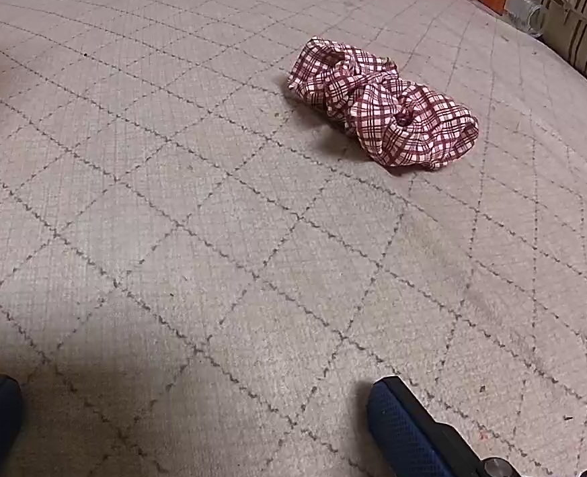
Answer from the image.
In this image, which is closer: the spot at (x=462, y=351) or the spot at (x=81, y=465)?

spot at (x=81, y=465)

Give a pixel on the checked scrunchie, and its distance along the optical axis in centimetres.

(x=384, y=114), 17 centimetres

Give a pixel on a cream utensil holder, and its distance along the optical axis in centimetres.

not in frame

